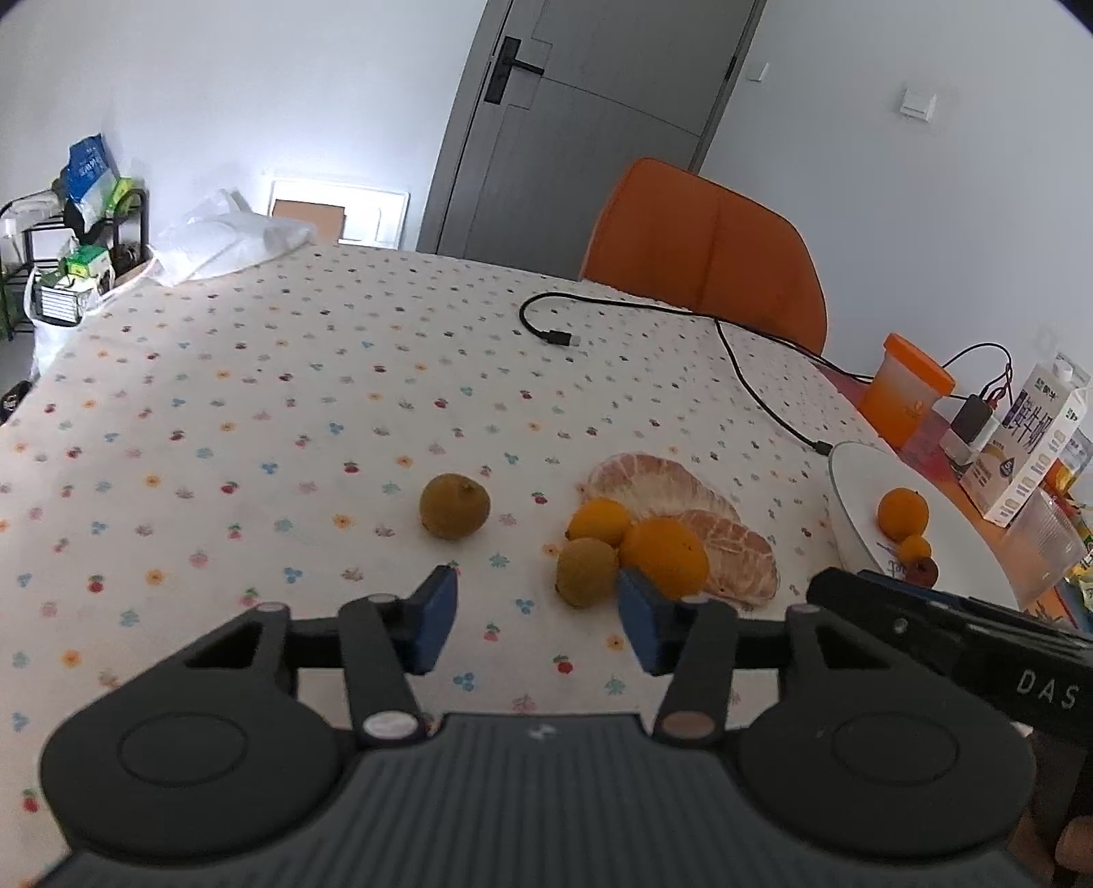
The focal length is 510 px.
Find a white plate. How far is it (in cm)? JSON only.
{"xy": [863, 473], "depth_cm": 32.1}
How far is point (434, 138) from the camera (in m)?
1.345
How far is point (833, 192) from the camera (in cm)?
101.8
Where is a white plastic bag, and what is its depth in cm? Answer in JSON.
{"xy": [222, 238], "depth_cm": 30.0}
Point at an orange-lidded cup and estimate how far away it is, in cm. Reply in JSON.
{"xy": [908, 383], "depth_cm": 44.5}
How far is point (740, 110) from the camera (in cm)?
132.8
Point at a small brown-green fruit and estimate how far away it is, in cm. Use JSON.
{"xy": [453, 507], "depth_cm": 19.2}
